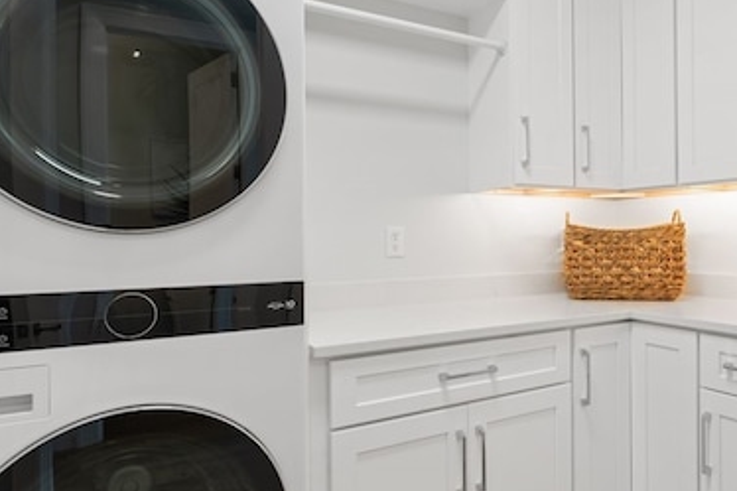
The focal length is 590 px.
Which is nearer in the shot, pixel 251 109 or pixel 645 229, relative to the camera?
pixel 251 109

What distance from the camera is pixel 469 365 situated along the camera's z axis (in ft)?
5.60

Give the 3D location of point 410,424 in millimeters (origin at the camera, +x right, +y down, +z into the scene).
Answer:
(125, 491, 1626)

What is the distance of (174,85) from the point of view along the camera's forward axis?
124 cm

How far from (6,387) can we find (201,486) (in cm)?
39

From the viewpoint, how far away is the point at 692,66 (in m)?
1.99

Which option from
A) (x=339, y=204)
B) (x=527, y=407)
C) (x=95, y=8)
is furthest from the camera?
(x=339, y=204)

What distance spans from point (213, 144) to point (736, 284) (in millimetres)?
2046

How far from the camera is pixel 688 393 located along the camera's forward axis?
5.75ft

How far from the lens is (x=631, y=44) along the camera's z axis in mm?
2250

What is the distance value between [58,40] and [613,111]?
1944 mm

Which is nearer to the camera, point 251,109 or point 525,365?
point 251,109

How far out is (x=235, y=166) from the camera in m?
1.28

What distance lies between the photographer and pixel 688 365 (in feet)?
5.75

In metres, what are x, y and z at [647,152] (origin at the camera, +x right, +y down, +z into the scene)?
(1.11, -0.37, 2.19)

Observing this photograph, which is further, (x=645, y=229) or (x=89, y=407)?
(x=645, y=229)

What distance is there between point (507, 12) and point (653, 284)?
120cm

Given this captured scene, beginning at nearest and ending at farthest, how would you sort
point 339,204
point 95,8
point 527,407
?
1. point 95,8
2. point 527,407
3. point 339,204

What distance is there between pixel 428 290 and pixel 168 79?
137 centimetres

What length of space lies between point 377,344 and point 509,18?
1.30 meters

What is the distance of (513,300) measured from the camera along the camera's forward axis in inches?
93.9

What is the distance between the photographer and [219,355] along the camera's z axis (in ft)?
4.20

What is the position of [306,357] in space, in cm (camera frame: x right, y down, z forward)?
(-13, 25, 136)
